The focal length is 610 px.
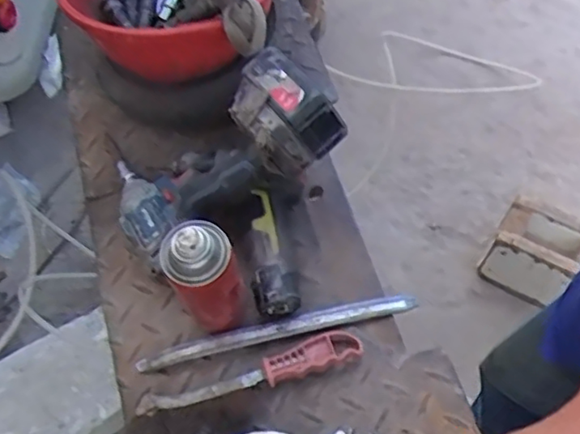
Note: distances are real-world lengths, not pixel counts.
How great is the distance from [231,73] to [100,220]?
23.4cm

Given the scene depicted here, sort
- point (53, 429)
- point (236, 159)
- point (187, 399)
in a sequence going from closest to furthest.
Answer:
point (187, 399) → point (236, 159) → point (53, 429)

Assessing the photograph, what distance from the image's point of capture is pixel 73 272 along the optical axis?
1.490m

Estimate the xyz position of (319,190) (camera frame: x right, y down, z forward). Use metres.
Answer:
(0.035, -0.031, 0.719)

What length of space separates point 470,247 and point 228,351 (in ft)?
3.695

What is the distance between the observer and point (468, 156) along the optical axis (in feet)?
6.056

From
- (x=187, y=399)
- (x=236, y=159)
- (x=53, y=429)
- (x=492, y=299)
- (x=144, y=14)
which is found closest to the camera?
(x=187, y=399)

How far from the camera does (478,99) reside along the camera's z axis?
1973 millimetres

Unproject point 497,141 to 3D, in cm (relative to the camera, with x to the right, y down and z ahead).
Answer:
(62.9, -22.9, 186.0)

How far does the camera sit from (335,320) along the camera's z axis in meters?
0.635

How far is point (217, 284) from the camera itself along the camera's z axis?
521 mm

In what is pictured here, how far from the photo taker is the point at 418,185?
68.59 inches

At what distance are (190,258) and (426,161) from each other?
1.438m

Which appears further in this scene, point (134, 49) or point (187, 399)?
point (134, 49)

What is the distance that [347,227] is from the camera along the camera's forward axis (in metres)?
0.704

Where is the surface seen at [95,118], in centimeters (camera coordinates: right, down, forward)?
(-24.9, -12.6, 78.5)

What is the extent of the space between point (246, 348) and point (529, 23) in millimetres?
2044

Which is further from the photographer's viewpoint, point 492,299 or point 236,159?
point 492,299

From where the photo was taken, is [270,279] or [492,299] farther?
[492,299]

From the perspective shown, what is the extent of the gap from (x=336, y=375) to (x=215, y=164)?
0.840ft

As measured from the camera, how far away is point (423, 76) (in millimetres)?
1831

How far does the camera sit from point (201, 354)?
61.9 cm

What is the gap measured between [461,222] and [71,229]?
3.469 ft
